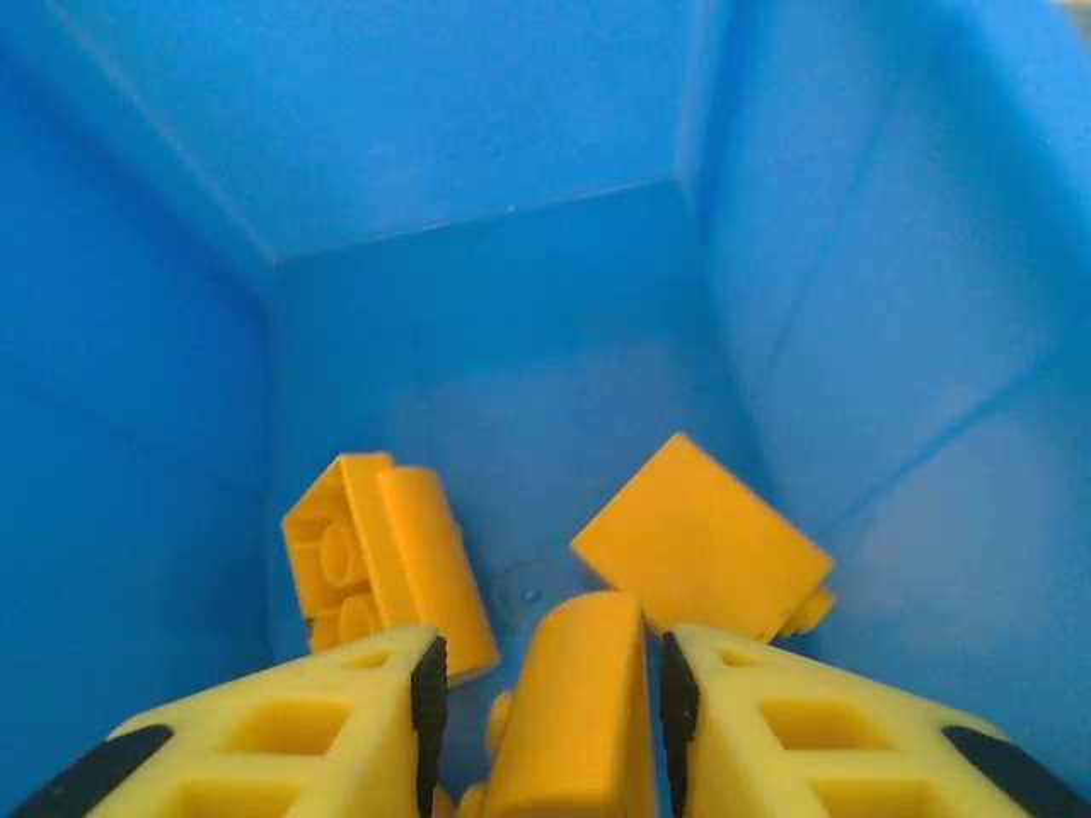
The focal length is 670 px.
Operator: Before the grasp: does the orange lego at [687, 541] fit within a 0.021 m grip aperture? Yes or no?
Robot: no
Operator: Of the bin at [508, 242] and the orange lego at [687, 541], which sits deeper in the scene?
Robot: the bin
